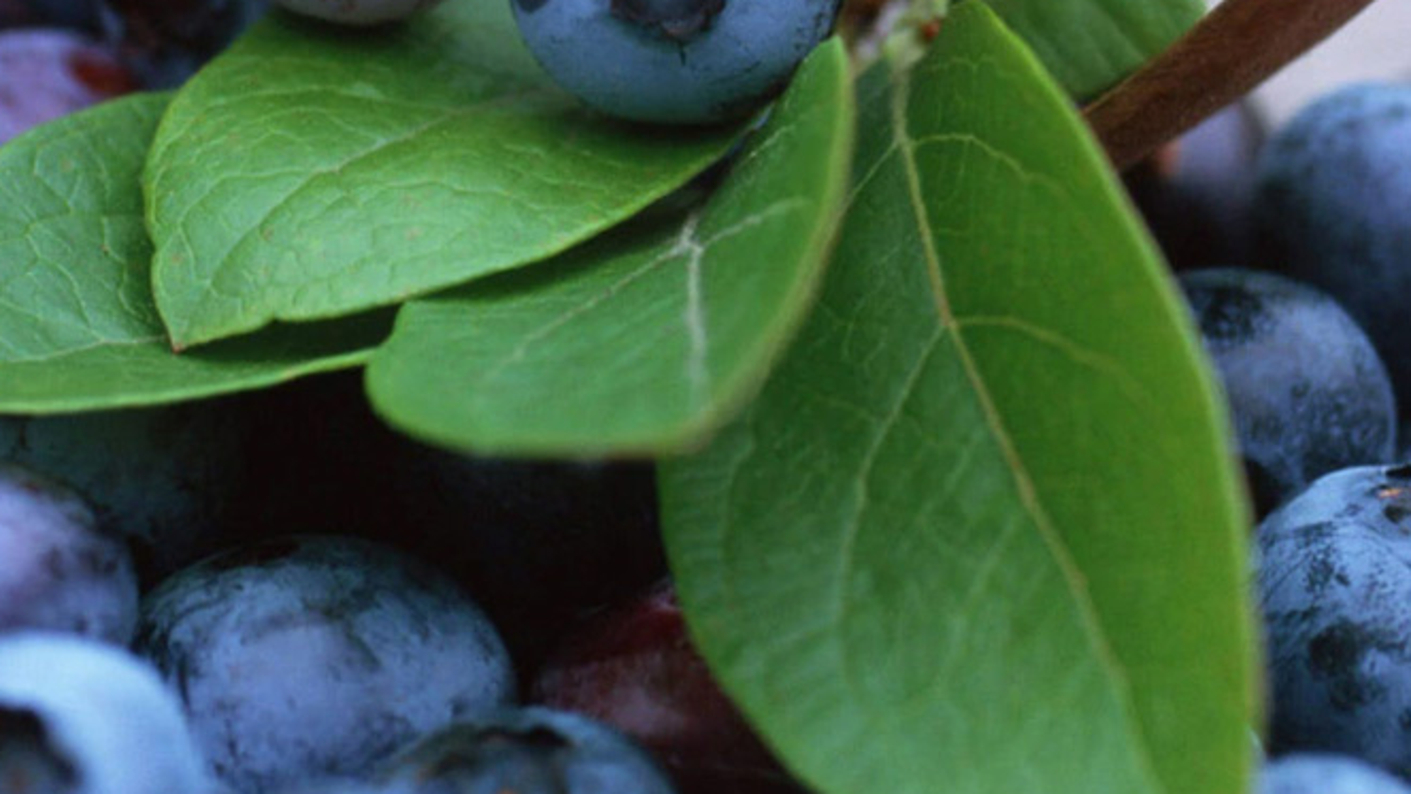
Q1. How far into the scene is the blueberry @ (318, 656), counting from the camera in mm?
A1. 147

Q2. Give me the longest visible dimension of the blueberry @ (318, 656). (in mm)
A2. 14

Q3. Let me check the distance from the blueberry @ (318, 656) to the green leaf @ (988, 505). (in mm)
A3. 28

